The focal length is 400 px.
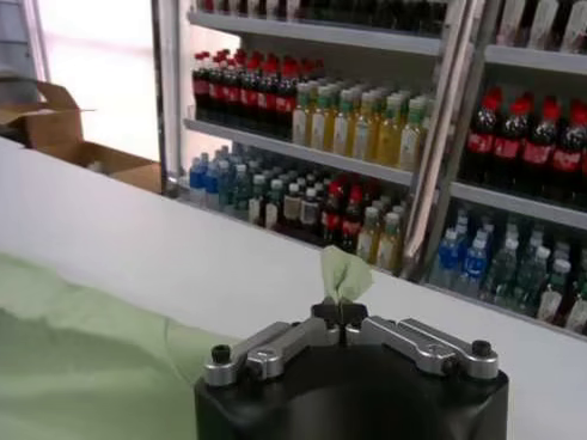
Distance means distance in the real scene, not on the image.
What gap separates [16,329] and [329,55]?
135.5 cm

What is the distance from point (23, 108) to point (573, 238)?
10.059ft

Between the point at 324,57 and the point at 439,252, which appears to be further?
the point at 324,57

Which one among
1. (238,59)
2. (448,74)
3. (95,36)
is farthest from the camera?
(95,36)

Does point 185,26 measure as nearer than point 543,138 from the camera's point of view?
No

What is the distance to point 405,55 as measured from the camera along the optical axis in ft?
4.347

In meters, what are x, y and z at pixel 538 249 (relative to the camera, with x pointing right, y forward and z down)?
(0.659, 1.006, 0.079)

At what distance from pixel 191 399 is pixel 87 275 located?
218 millimetres

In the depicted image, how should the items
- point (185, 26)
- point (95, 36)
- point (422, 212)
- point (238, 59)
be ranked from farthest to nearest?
point (95, 36), point (185, 26), point (238, 59), point (422, 212)

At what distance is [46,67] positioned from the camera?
2.808 metres

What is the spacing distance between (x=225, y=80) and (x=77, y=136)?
1865mm

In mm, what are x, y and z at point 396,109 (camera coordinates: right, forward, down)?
(293, 1106, -313)

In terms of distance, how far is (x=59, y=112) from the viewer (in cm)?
261.6

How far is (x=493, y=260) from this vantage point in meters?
1.079

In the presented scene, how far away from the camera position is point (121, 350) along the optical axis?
33.9cm

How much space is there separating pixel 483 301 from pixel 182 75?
1923mm

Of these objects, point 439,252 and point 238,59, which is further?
point 238,59

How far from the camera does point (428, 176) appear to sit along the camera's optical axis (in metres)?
1.003

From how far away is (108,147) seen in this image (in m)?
2.705

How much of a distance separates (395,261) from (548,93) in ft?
2.256

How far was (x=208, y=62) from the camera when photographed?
1.407 metres

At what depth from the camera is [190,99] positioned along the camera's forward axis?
2.253m

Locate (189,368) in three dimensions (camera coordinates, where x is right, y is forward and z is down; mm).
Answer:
(-83, 325, 119)
